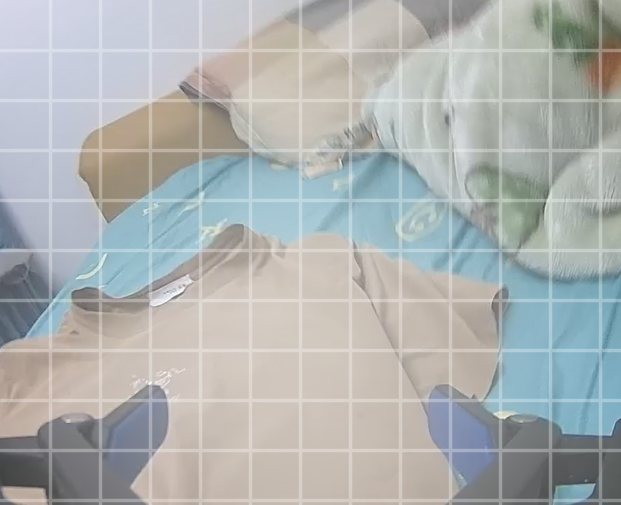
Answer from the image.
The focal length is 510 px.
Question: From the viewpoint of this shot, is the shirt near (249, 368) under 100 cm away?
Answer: Yes

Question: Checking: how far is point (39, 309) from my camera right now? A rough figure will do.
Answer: Looks like 120 cm.

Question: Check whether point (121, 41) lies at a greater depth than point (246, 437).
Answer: Yes

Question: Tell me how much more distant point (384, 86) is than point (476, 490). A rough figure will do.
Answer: About 60 cm further away.

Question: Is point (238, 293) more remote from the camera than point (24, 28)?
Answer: No

